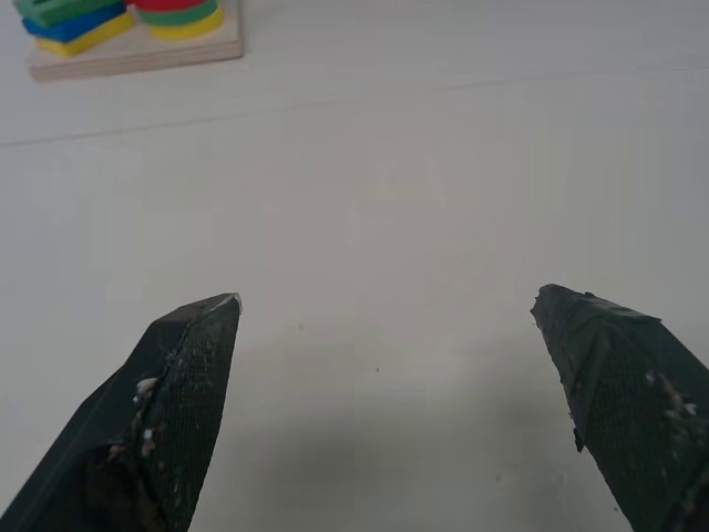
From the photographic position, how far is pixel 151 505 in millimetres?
60

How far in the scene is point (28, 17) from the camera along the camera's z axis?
10.21 inches

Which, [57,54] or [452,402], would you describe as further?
[57,54]

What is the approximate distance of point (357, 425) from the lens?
115 mm

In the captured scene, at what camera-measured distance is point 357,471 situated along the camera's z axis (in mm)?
105

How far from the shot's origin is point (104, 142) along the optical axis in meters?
0.22

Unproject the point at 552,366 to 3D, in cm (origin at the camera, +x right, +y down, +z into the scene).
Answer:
(5.1, 2.4, 11.0)

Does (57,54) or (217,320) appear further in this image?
(57,54)

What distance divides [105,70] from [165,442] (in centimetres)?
27.9

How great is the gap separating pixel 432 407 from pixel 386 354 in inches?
0.83

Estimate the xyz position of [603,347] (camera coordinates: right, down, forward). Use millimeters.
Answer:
(44, 14, 76)

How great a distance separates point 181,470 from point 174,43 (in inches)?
10.86

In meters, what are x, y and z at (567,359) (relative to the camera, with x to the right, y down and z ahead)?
(0.043, 0.018, 0.087)

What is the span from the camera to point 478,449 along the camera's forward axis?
0.11 metres

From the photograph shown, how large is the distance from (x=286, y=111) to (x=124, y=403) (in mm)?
200

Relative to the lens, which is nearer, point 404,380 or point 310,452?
point 310,452

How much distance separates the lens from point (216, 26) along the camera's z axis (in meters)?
0.28

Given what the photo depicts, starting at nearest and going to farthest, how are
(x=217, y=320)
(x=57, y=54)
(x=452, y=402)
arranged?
(x=217, y=320) < (x=452, y=402) < (x=57, y=54)

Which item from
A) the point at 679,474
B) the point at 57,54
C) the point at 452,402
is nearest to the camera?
the point at 679,474

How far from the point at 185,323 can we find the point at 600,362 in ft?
0.24

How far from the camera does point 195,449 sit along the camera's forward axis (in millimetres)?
73

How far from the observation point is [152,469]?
0.198ft

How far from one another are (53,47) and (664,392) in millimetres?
344
